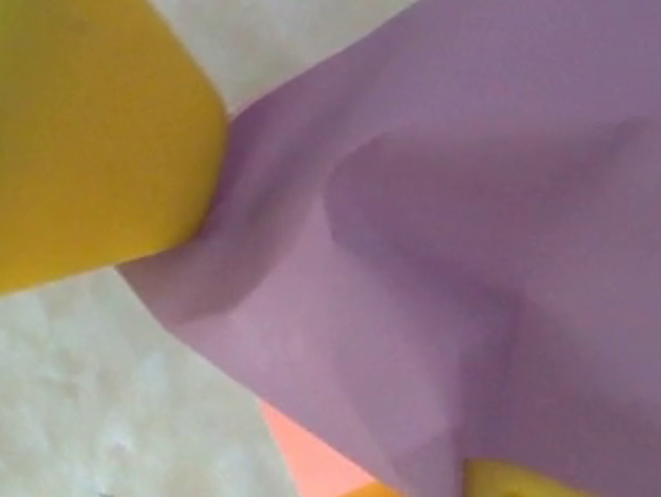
**Question:** Between the surface at (184, 371) and the surface at (51, 260), which is at greater depth?
**Answer:** That's the surface at (184, 371).

**Question:** Depth to the surface at (151, 439), please.
**Answer:** That's 25.2 cm.

**Question:** Report the depth difference of the surface at (68, 437) with respect to the surface at (585, 44).
**Answer:** By about 10.4 cm.

**Question:** Quick one: the surface at (169, 406) or the surface at (11, 131), which is farther out from the camera?
**Answer:** I think the surface at (169, 406).

**Question:** Find the distance between the surface at (11, 131) and the surface at (184, 371).
**Answer:** roughly 18.6 cm

